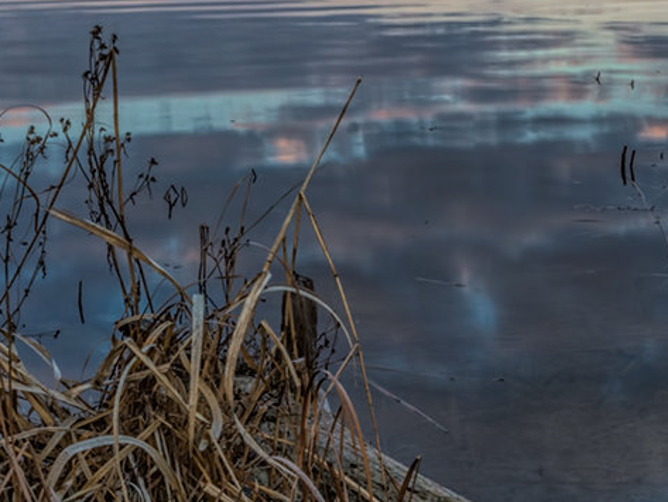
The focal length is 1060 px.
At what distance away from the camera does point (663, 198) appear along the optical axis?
22.5ft

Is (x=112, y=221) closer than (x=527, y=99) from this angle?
Yes

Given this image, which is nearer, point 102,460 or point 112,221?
point 102,460

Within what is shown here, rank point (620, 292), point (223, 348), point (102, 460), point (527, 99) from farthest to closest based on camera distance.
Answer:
point (527, 99), point (620, 292), point (223, 348), point (102, 460)

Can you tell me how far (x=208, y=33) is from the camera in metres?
14.4

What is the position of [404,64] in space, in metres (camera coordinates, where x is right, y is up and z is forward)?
(0.80, 2.13, 12.00)

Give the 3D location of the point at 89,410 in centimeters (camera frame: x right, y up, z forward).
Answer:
(-59, -39, 285)

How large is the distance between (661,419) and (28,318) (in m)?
2.99

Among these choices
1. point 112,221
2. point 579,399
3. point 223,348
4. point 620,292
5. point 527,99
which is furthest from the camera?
point 527,99

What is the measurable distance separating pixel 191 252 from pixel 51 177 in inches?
77.1

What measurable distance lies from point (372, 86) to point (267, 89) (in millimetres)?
1044

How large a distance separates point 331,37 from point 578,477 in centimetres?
1079

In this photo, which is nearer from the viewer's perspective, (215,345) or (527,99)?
(215,345)

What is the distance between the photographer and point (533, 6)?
56.9 ft

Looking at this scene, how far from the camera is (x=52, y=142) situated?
9.01m

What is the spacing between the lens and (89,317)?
17.6 feet

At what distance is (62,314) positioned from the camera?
541 cm

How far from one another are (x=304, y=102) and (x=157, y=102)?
4.48 feet

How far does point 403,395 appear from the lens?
4.44m

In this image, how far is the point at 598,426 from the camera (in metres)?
4.01

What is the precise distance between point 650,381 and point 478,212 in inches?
101

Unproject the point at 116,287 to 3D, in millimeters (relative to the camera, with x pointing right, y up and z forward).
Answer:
(-1090, -175, 5777)

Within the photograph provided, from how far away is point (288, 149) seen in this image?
828cm
